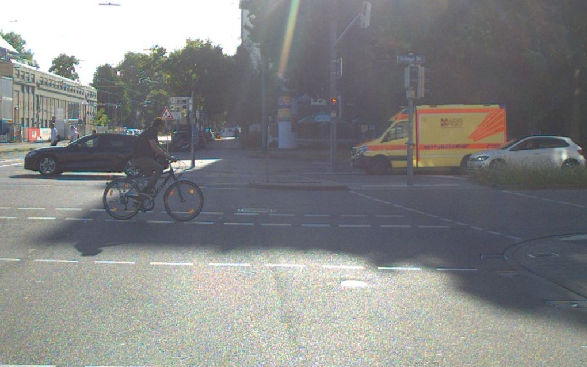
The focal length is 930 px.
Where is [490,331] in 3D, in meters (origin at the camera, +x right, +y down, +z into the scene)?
(1.65, 1.18, 7.92)

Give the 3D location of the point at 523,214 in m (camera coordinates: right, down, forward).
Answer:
(4.54, 0.58, 18.59)

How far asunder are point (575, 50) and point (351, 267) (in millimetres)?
35052

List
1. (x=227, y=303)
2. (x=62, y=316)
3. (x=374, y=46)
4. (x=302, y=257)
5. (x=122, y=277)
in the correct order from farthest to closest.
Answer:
(x=374, y=46) → (x=302, y=257) → (x=122, y=277) → (x=227, y=303) → (x=62, y=316)

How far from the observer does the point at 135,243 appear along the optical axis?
13.2 metres

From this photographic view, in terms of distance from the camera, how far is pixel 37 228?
48.5 feet

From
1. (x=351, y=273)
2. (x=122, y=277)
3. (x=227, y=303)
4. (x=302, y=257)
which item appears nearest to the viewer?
(x=227, y=303)

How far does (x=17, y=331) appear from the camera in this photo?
7352mm

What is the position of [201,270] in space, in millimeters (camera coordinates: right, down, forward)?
(-1064, 955, 10720)

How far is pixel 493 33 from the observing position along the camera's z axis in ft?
139

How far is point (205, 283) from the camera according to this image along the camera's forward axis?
9833 mm

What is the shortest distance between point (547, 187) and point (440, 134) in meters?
13.3

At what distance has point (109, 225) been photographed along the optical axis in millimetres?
15539

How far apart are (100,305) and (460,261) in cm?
539

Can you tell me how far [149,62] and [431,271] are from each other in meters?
68.7

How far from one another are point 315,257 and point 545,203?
9.82 meters

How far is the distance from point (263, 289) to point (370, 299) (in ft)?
3.68

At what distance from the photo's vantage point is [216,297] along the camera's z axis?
899cm

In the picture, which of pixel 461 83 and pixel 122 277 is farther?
pixel 461 83

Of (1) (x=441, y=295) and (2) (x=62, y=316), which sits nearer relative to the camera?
(2) (x=62, y=316)

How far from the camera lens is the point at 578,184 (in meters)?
24.5

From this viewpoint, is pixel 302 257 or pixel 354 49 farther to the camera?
pixel 354 49

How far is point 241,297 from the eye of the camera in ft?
29.8
